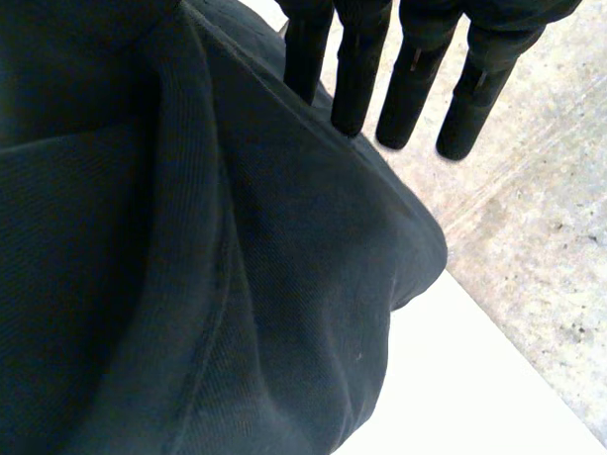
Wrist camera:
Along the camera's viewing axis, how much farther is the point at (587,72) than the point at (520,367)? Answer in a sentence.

It's 8.4 cm deeper.

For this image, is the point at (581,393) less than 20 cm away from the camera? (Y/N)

N

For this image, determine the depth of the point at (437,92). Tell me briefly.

Depth: 64.7 cm.

